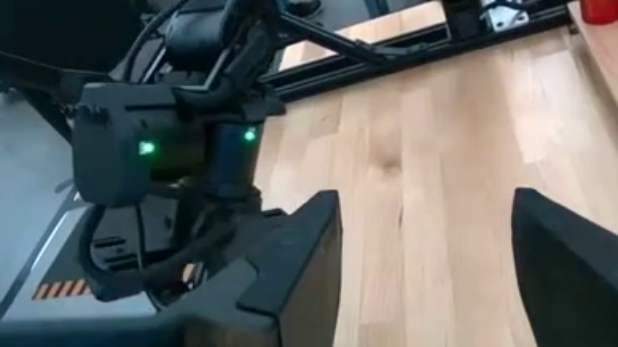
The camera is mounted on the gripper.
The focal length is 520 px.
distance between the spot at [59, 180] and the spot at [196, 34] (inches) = 99.9
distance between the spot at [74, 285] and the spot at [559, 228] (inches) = 86.3
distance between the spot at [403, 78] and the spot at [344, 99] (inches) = 3.8
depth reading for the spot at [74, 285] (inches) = 80.5
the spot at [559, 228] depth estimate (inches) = 3.2
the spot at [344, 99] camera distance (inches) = 31.1
